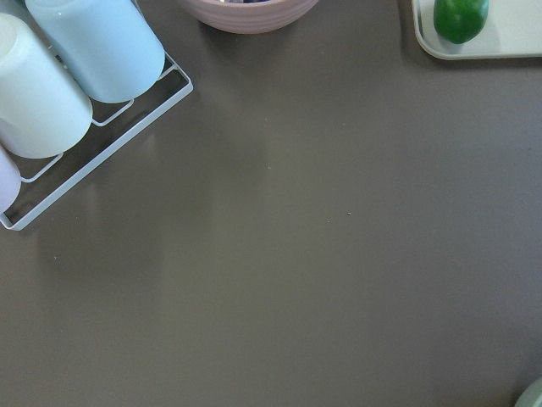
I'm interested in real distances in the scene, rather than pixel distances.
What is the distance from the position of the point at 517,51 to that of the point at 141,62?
0.375 metres

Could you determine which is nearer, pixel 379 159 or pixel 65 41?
pixel 65 41

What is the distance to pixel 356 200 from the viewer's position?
15.20 inches

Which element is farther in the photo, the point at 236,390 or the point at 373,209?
the point at 373,209

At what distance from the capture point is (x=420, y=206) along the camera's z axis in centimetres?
38.5

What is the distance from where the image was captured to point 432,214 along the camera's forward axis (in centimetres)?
38.4

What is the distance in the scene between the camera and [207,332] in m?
0.363

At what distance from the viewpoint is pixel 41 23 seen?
252mm

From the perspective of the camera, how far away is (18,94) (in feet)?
0.827

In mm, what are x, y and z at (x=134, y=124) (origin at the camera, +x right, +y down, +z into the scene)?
(-137, -82, 395)

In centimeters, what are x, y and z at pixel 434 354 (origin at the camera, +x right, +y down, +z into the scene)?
(14.9, 13.6, 36.1)

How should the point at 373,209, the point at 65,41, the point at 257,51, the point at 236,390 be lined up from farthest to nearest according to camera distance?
the point at 257,51, the point at 373,209, the point at 236,390, the point at 65,41

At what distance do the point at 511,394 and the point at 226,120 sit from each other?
0.371 m

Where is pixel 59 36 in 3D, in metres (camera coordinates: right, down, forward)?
(-0.138, -0.111, 0.256)

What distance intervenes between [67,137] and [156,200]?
109 mm

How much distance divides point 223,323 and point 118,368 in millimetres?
102

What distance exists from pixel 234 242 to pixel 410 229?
0.560 feet

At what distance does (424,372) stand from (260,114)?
11.43 inches

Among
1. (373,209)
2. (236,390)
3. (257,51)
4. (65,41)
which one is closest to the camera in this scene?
(65,41)

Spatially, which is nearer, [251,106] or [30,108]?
[30,108]

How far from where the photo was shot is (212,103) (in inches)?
15.90

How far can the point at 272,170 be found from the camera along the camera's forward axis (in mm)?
391

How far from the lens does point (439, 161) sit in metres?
0.394
